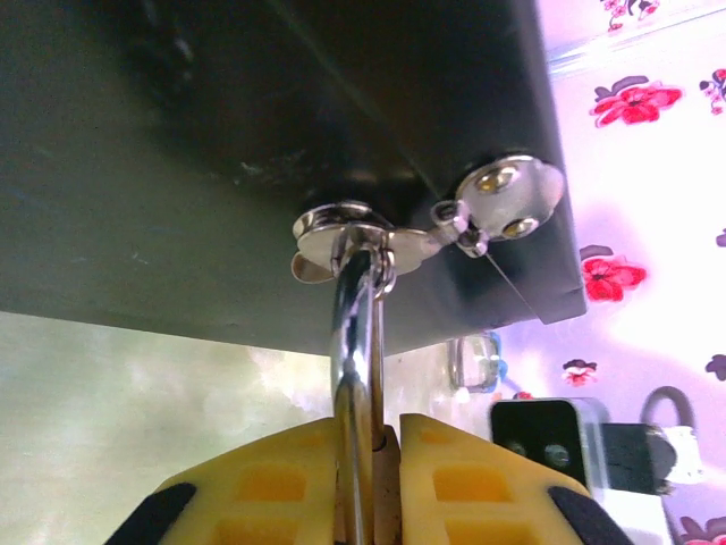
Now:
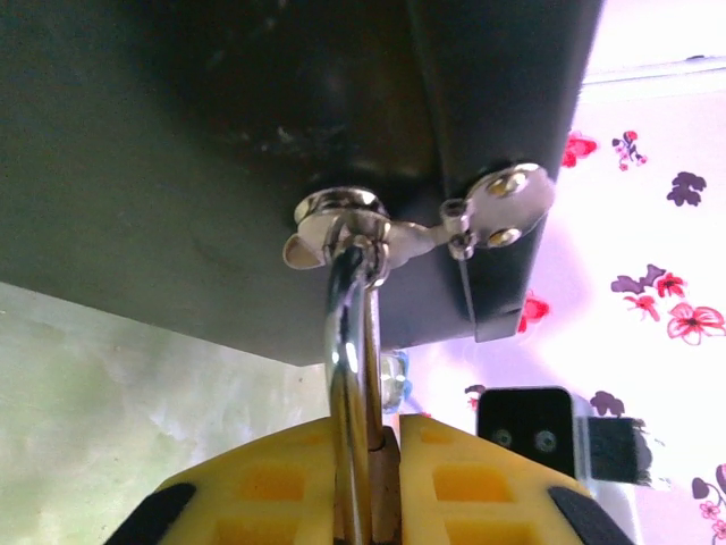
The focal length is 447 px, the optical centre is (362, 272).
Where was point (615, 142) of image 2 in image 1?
[703, 85]
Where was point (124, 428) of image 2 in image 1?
[266, 399]
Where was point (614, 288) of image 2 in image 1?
[720, 243]
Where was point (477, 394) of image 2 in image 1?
[577, 369]
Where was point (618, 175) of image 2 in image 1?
[710, 122]
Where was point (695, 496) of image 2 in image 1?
out of view
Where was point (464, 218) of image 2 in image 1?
moved
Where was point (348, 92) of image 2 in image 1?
moved
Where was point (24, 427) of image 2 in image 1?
[201, 396]
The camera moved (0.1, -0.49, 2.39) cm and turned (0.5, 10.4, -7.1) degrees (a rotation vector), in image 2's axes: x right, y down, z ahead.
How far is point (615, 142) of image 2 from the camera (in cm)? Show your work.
Match in image 1: (703, 85)
Lens distortion: small
With the camera's turn undone = (703, 85) rotated by (-0.5, -10.4, 7.1) degrees = (606, 144)
Disparity in x = 606 - 615 = -9 px, too small to triangulate
Depth ≈ 69.2 cm
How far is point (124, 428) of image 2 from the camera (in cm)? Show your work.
Match in image 1: (266, 399)
Lens distortion: small
With the camera's turn undone = (266, 399) rotated by (-0.5, -10.4, 7.1) degrees = (160, 392)
Disparity in x = 160 - 124 = 36 px
Pixels from centre = 160 - 362 = -202 px
Depth = (focal length × move right - pixels from centre × move ahead) / disparity = (447 × 0.1 - (-202) × 2.39) / 36 = (44.7 - (-482.78)) / 36 = 527.48 / 36 = 14.7 cm
